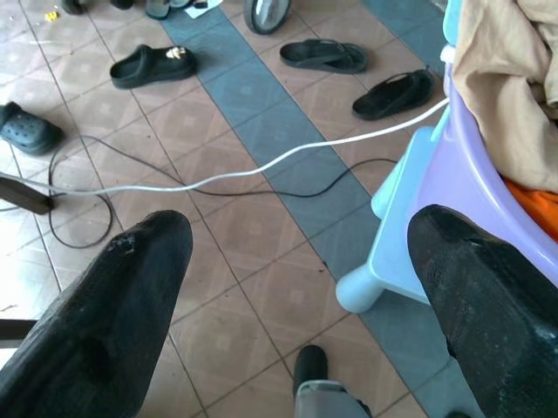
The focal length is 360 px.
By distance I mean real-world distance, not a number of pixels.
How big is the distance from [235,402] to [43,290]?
547 millimetres

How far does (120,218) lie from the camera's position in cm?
90.7

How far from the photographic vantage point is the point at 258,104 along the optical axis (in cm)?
98.1

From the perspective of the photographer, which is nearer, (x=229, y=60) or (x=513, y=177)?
(x=513, y=177)

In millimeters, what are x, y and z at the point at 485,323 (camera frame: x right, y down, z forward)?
(39, 22, 68)

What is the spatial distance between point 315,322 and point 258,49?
31.11 inches

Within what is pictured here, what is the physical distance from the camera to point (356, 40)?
1.023 metres

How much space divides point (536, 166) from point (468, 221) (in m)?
0.183

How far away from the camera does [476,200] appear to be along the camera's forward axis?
23.3 centimetres

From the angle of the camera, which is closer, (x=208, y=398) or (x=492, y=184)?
(x=492, y=184)

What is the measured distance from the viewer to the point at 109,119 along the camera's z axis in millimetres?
1006

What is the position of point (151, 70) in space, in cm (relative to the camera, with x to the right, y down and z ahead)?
(-37.5, -39.8, 99.0)

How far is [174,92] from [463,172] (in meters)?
0.949

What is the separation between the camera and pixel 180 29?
3.587 feet

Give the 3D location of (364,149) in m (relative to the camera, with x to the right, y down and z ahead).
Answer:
(0.212, -0.158, 0.913)

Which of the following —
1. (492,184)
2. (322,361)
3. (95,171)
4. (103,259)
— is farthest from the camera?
(95,171)

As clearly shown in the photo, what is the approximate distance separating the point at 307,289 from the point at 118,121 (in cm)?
71.3

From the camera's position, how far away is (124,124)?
99.6 cm

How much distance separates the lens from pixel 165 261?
0.081 meters

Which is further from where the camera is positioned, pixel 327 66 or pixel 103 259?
pixel 327 66

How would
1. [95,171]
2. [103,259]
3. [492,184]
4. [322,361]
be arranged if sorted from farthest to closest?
1. [95,171]
2. [322,361]
3. [492,184]
4. [103,259]

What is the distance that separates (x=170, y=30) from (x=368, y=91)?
64.8 cm

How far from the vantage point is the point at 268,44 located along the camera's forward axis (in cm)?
104.5
